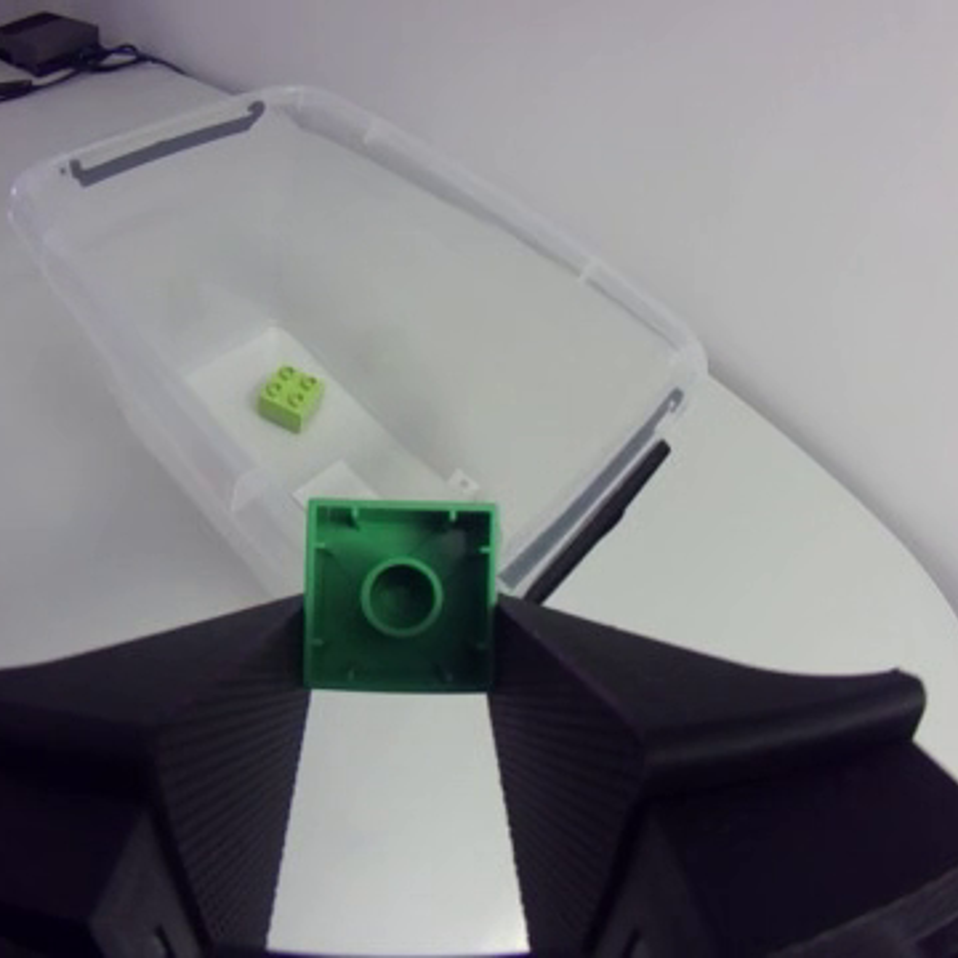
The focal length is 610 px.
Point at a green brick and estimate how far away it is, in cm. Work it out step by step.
Position in the image: (397, 554)
Endpoints: (307, 594), (493, 599)
Size in the image = √((493 - 307)² + (599 - 594)²) = 186 px
True size ≈ 3.1 cm
Depth = focal length · true size / size in the image = 610 · 3.1 / 186 = 10.2 cm
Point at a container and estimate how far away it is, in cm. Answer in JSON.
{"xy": [262, 240], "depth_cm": 37.1}
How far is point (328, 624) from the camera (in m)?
0.096
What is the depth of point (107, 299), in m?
0.193
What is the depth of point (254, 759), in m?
0.065
